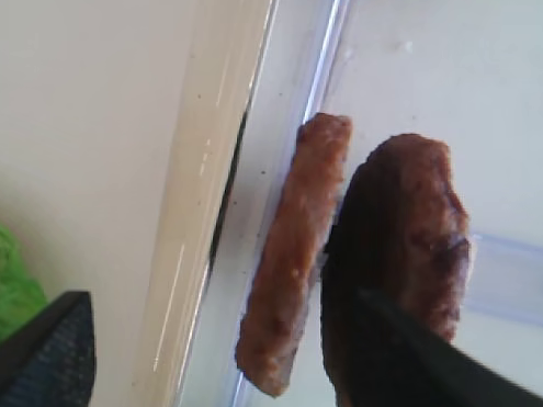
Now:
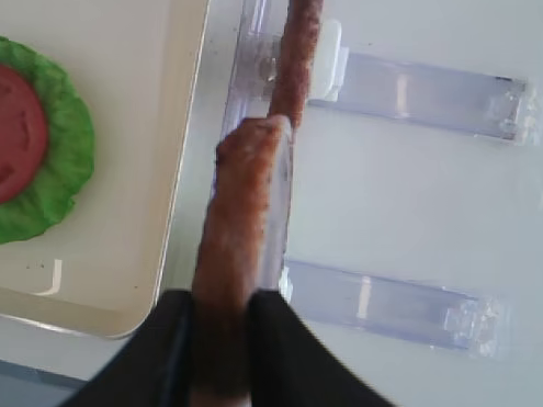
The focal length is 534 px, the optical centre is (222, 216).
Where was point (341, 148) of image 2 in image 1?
hidden
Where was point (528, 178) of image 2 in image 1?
out of view
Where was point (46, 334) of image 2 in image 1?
out of view
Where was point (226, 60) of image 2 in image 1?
[250, 216]
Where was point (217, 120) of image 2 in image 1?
[233, 296]
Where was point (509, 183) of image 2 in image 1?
out of view
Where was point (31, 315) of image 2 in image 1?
out of view
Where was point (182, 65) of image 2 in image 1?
[187, 221]
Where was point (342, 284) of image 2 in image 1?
out of view
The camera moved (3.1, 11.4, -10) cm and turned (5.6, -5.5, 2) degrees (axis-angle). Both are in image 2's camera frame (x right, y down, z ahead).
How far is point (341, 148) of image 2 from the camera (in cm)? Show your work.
Same point in image 1: hidden, so can't triangulate
Depth by eye ≈ 31.8 cm
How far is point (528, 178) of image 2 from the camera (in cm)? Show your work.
Same point in image 1: out of view, so can't triangulate
Depth by eye ≈ 30.9 cm
